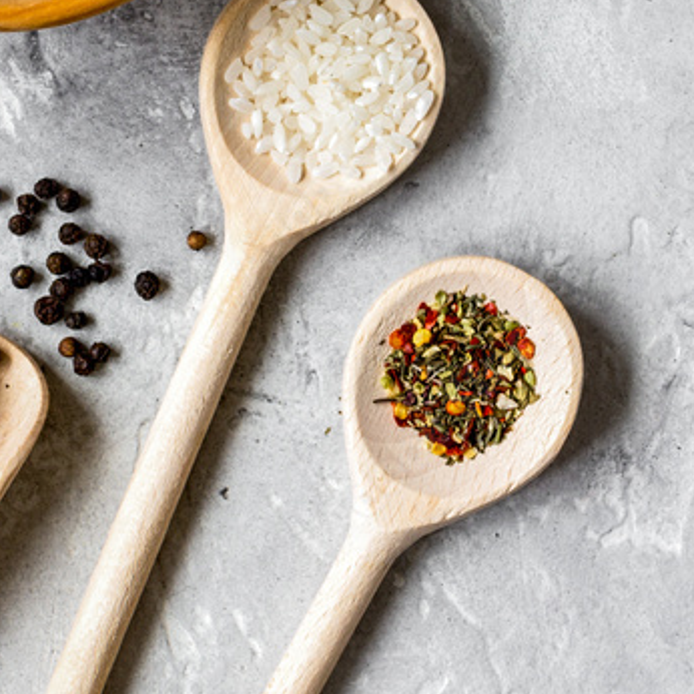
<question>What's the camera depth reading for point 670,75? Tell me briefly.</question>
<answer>390 mm.</answer>
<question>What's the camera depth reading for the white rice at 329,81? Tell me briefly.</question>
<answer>372 mm.</answer>
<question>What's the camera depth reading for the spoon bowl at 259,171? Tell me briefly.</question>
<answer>376 mm.</answer>
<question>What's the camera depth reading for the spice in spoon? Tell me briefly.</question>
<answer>380 mm.</answer>
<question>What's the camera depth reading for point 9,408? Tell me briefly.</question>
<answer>383 mm.</answer>
